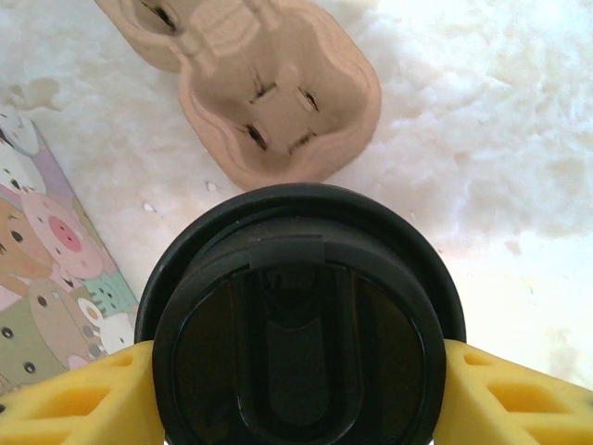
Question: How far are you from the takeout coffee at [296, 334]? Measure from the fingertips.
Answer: 0.6 in

